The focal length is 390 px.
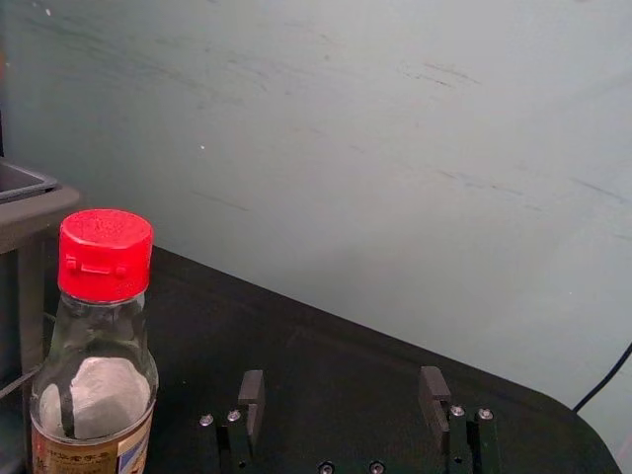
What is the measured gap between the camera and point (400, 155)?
0.641 metres

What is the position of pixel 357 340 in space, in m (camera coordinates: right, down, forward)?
(0.044, 0.106, 0.403)

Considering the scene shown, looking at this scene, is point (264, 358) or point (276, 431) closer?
point (276, 431)

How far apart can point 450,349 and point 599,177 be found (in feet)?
1.288

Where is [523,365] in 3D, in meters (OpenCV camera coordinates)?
(0.398, 0.245, 0.737)

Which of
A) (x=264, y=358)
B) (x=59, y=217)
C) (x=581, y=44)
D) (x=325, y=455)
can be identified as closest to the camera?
(x=59, y=217)

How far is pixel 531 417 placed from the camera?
1.233 feet

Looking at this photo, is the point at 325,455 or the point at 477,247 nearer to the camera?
the point at 325,455

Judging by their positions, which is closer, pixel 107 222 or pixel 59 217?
pixel 107 222

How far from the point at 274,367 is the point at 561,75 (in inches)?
22.06

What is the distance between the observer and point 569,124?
570 mm

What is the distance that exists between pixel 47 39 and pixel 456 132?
73.3cm

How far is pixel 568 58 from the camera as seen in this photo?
1.775ft

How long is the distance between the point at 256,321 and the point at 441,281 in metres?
0.435

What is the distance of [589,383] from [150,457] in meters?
0.792

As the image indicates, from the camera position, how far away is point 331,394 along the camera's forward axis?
1.077 feet

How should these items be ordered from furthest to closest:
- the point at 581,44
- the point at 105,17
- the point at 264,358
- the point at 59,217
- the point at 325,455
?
1. the point at 105,17
2. the point at 581,44
3. the point at 264,358
4. the point at 325,455
5. the point at 59,217

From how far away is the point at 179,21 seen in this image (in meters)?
0.634

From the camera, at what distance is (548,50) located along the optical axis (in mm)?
542

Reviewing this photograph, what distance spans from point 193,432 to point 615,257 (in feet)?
2.242

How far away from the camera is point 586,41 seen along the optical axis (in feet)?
1.738

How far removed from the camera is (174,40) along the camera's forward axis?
648 millimetres

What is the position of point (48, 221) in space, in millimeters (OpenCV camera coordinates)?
(-104, -6, 151)
